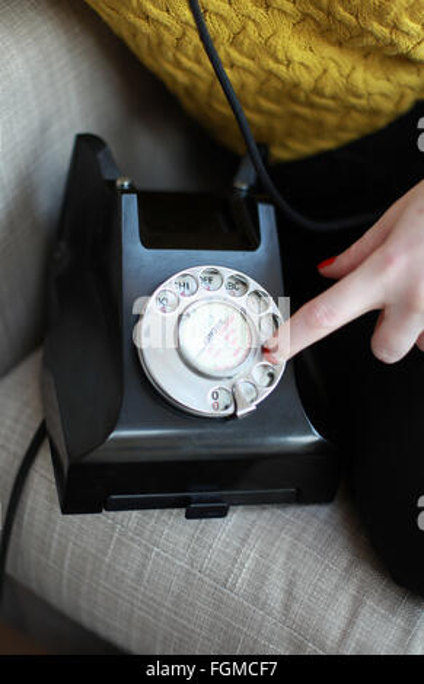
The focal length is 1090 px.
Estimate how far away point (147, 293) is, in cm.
56.1
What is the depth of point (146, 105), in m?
0.701
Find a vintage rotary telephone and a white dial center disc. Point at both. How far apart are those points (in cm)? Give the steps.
Vintage rotary telephone: pixel (171, 354), depth ≈ 54.7 cm
White dial center disc: pixel (214, 338), depth ≈ 55.4 cm
Gap across the image ≈ 2.3 cm
Depth gap = 55.4 - 54.7 = 0.7 cm
Straight-line distance = sqrt(gap across the image^2 + depth gap^2) = sqrt(2.3^2 + 0.7^2) = 2.4 cm
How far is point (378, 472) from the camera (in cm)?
57.0
